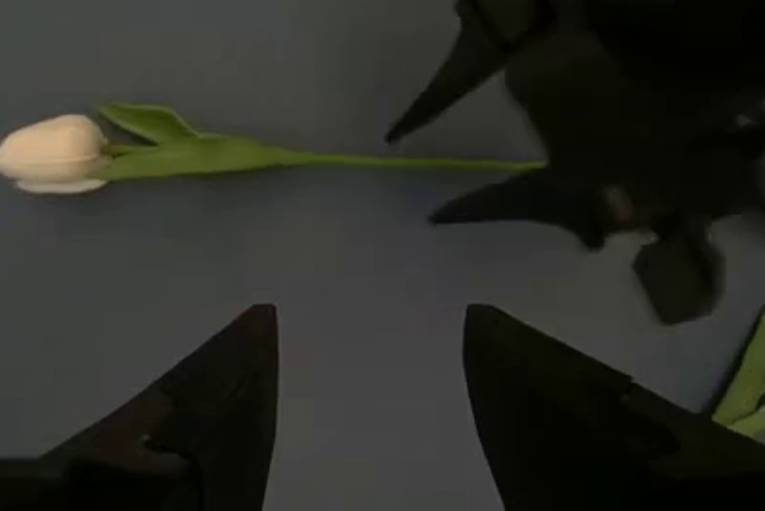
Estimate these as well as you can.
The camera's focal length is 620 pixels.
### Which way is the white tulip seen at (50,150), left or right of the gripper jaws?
left

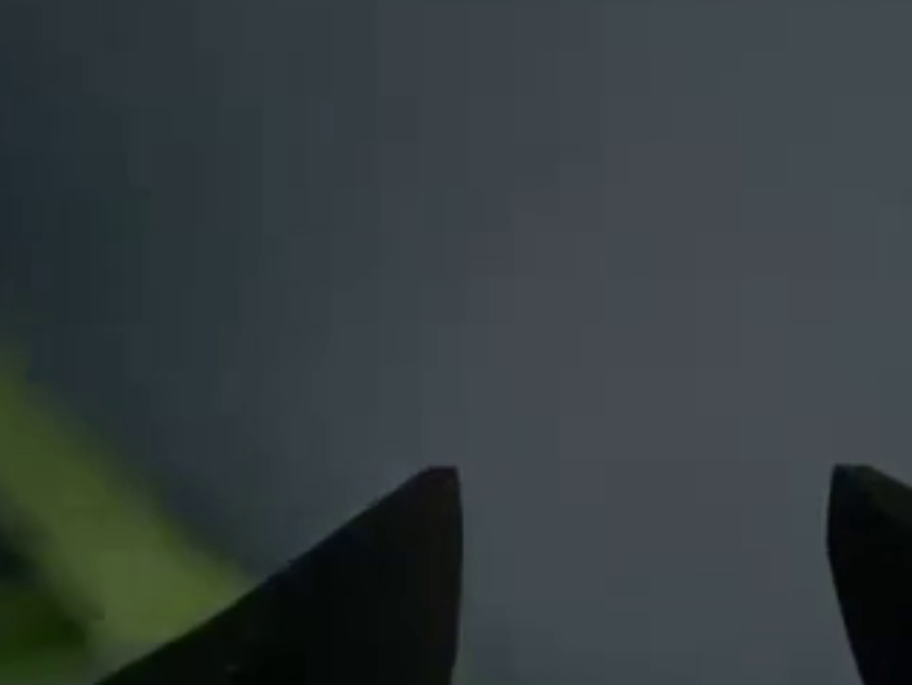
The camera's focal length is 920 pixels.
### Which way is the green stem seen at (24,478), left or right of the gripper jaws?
left

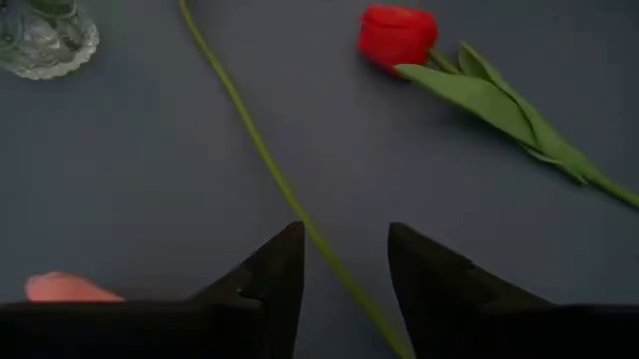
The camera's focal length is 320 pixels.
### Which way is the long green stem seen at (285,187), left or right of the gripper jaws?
left

